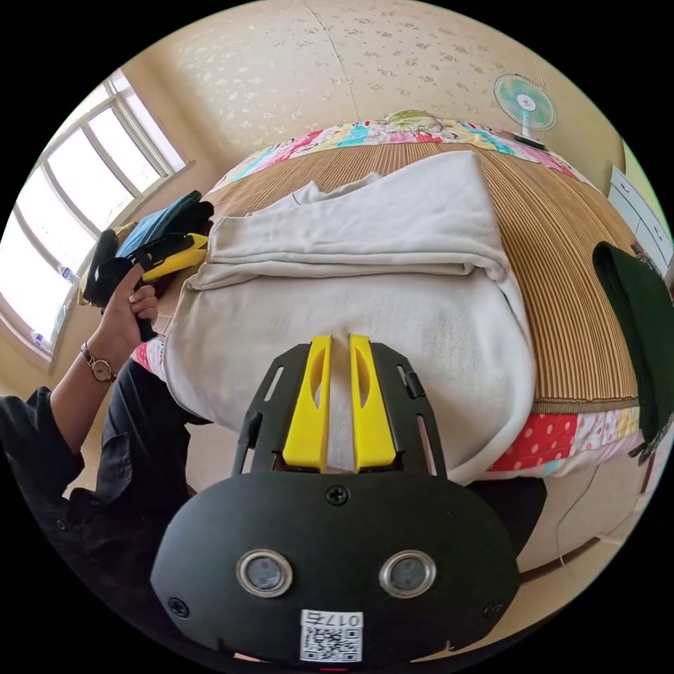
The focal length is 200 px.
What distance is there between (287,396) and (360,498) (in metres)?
0.050

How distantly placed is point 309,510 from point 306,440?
26 millimetres

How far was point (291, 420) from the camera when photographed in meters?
0.072

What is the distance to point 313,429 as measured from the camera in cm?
6.9

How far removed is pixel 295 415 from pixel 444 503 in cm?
5.9

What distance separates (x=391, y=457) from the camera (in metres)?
0.059

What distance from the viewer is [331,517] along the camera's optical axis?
39 mm

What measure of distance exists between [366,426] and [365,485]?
0.025 metres

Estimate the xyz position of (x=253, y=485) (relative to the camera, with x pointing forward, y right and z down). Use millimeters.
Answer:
(45, -24, 41)

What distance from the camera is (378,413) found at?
7.5 cm

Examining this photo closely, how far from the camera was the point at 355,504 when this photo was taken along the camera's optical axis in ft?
0.138

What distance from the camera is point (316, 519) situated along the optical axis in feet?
0.127

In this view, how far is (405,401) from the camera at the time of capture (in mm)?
78

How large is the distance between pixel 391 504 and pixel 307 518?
0.074 ft

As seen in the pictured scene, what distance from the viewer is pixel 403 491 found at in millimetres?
44

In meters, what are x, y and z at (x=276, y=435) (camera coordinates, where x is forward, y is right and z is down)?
(0.066, -0.022, 0.033)

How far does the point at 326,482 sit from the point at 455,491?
0.127 feet

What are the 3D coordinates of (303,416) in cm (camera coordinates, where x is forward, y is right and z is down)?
(7.3, -1.3, 2.8)
